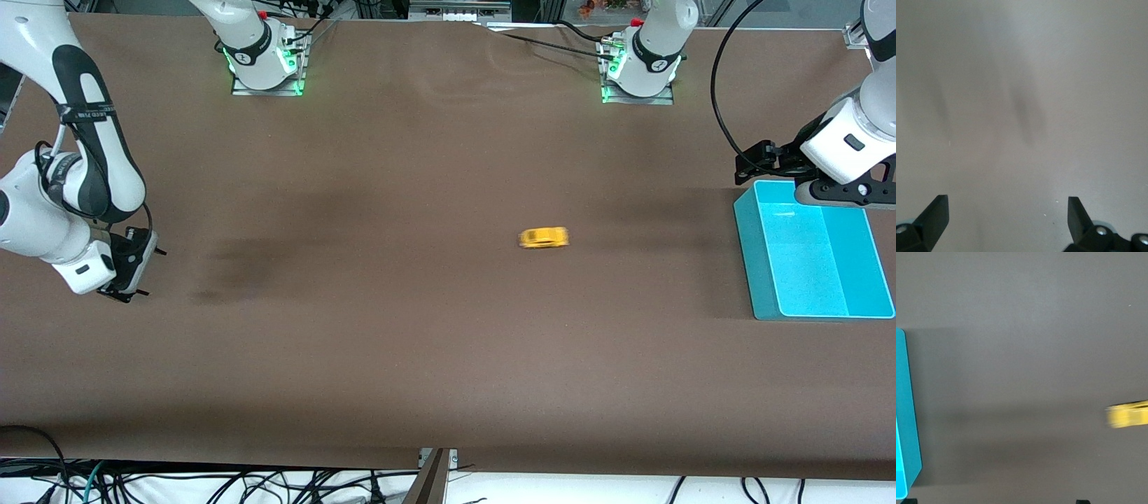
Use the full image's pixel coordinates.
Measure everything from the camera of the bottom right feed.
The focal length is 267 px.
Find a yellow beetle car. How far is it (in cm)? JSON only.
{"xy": [1139, 413], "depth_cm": 53.8}
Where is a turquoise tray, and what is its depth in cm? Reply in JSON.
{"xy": [910, 414], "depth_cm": 52.5}
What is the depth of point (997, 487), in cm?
58.6
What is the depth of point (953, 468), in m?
0.58
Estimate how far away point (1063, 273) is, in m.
0.50
